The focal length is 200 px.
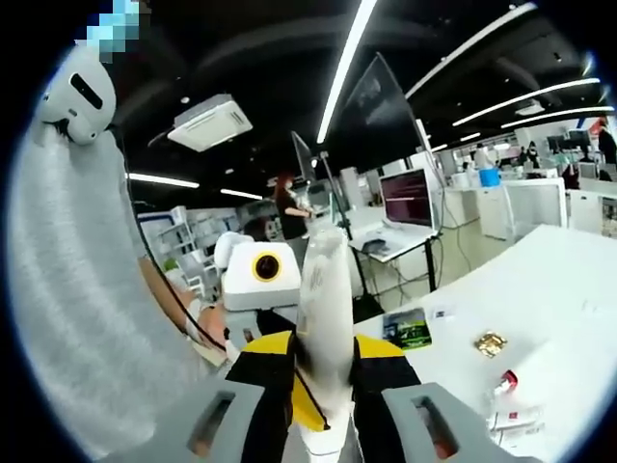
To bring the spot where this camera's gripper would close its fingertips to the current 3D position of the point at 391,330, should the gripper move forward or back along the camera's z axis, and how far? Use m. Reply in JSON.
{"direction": "forward", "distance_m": 0.327}

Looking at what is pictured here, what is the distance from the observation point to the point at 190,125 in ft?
5.724

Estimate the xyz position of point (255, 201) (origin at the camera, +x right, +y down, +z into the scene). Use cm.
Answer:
(-178.8, -110.4, 529.5)

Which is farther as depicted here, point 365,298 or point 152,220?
point 152,220

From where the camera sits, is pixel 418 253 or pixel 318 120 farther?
pixel 318 120

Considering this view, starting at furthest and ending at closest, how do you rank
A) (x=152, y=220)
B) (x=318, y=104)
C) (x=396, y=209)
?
(x=152, y=220) > (x=318, y=104) > (x=396, y=209)

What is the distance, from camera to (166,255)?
3753 mm

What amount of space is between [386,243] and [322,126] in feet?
11.510

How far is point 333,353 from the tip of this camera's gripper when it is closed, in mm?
44

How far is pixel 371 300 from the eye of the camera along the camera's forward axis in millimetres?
1779

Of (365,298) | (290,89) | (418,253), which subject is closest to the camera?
(365,298)

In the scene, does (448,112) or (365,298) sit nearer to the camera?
(365,298)

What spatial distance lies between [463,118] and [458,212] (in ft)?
9.937

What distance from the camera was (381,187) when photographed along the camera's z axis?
37.61 inches

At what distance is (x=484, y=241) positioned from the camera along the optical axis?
221.7 centimetres

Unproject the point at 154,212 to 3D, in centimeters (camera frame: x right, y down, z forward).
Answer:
(-414.7, -72.0, 377.8)

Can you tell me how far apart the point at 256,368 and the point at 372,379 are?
4.5 cm

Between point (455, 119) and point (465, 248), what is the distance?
390.3 cm

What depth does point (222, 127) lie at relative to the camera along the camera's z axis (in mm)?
2118

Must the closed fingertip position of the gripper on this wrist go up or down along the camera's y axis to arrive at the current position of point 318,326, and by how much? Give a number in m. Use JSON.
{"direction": "up", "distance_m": 0.018}

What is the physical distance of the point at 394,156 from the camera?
636 millimetres

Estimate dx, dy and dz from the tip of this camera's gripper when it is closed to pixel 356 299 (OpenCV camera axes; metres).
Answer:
(0.321, 0.501, 1.760)

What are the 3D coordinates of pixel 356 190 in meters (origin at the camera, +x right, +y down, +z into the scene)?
(0.842, -1.240, 4.808)

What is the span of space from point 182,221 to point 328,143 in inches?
151.51

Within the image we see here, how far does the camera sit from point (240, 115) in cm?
201.0

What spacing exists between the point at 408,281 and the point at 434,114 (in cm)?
419.7

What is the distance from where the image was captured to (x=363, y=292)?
70.40 inches
